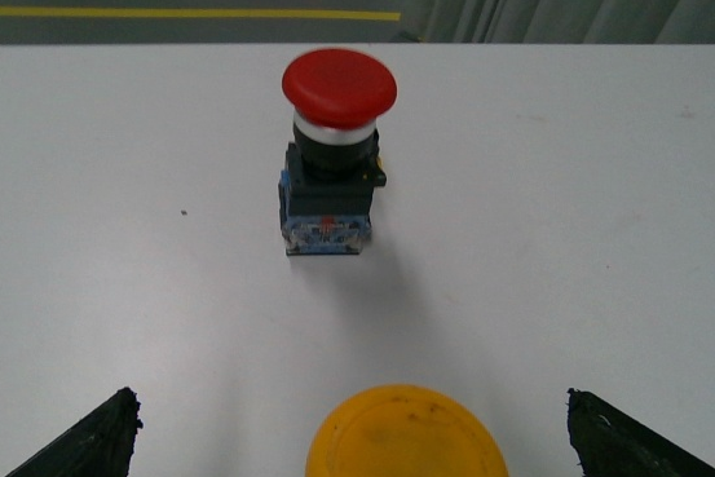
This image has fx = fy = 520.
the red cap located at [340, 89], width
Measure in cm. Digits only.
3.6
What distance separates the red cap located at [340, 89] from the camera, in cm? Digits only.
16.0
